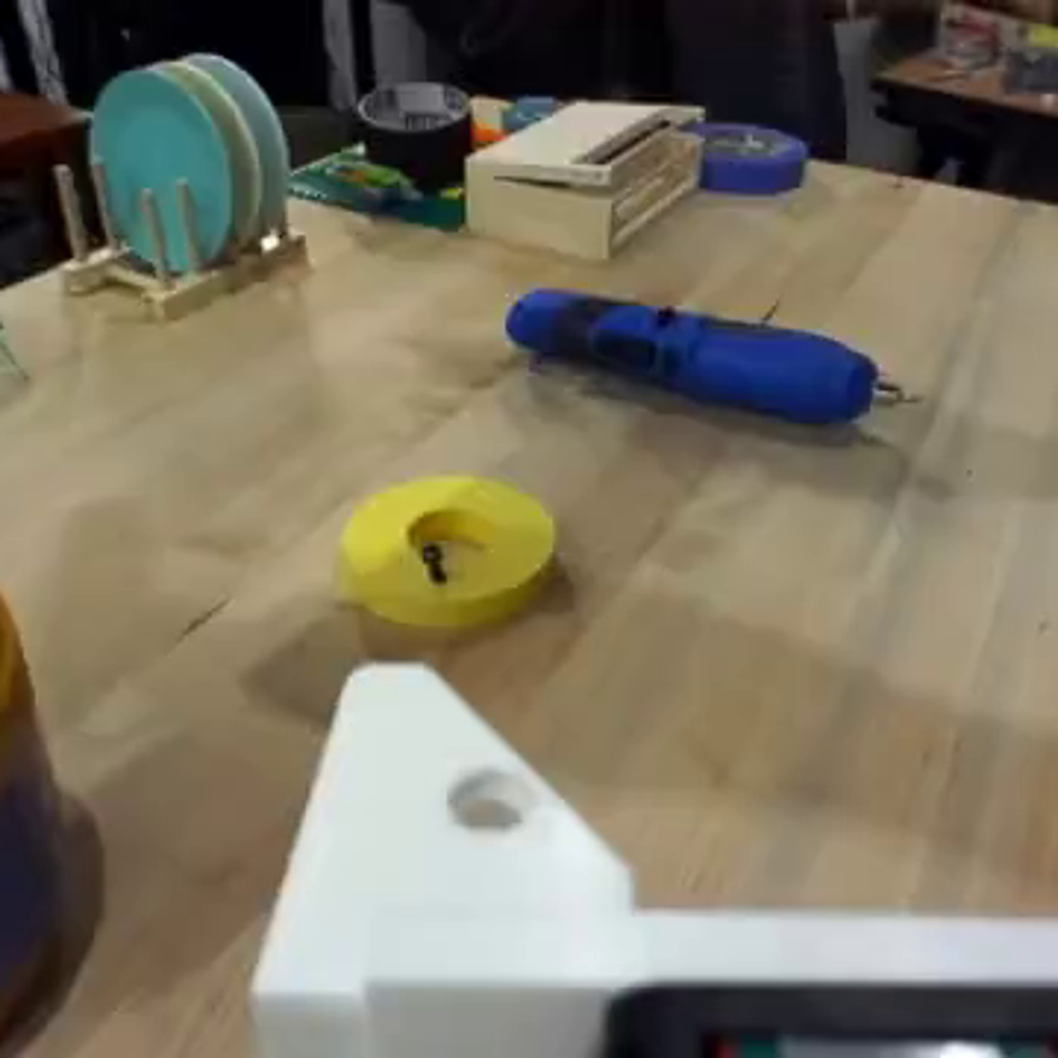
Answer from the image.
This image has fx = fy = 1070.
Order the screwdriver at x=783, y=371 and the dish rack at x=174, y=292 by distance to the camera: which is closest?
That would be the screwdriver.
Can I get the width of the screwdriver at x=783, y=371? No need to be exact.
Roughly 4 cm.
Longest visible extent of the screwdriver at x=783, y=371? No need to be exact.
I'd say 22 cm.
